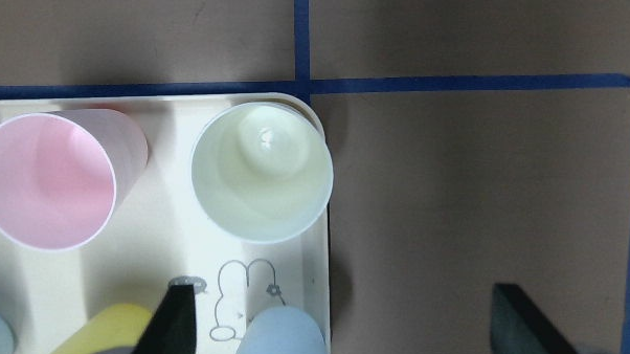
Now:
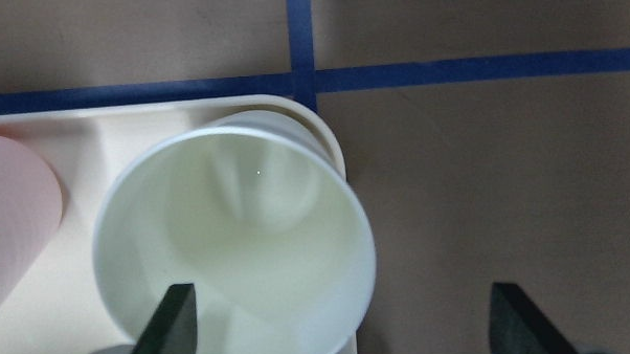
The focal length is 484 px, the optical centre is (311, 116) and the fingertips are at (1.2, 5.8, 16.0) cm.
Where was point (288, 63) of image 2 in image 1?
[293, 74]
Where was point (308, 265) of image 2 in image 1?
[300, 194]
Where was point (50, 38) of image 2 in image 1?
[148, 52]
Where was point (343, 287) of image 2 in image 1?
[314, 201]
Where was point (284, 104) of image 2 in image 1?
[290, 99]
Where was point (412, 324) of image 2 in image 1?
[366, 249]
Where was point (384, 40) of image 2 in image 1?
[354, 63]
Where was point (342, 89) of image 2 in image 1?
[326, 92]
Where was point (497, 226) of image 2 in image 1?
[423, 186]
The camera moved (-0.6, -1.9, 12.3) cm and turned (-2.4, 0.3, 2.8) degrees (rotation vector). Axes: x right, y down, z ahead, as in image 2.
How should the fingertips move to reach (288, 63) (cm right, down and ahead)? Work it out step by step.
Same point in image 1: (293, 74)
Lens distortion: small
Without the rotation = (293, 74) rotated by (2.4, -0.3, -2.8) degrees = (288, 54)
Parallax in y = 54 - 63 = -9 px, too small to triangulate
Depth by eye: about 20.2 cm
Right of the camera = (x - centre x) * depth / focal length = (288 - 311) * 20.2 / 484 = -1.0 cm
Down from the camera = (y - centre y) * depth / focal length = (63 - 116) * 20.2 / 484 = -2.2 cm
Offset = (right, down, depth) - fingertips = (-1.0, -2.2, 20.2) - (1.2, 5.8, 16.0) = (-2.2, -8.0, 4.2) cm
Is that point where the fingertips would close? no
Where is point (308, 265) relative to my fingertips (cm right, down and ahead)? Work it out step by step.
Same point in image 1: (300, 194)
Lens distortion: small
Without the rotation = (300, 194) rotated by (2.4, -0.3, -2.8) degrees = (301, 174)
Parallax in y = 174 - 265 = -91 px
Pixels from centre = 174 - 116 = 58 px
Depth = (focal length * move down - pixels from centre * move ahead) / parallax = (484 * (-1.9) - 58 * 12.3) / (-91) = (-919.6 - 713.4) / (-91) = -1633 / (-91) = 17.9 cm
Right of the camera = (x - centre x) * depth / focal length = (308 - 311) * 17.9 / 484 = -0.1 cm
Down from the camera = (y - centre y) * depth / focal length = (265 - 116) * 17.9 / 484 = 5.5 cm
Offset = (right, down, depth) - fingertips = (-0.1, 5.5, 17.9) - (1.2, 5.8, 16.0) = (-1.3, -0.3, 1.9) cm
Is that point where the fingertips would close? no
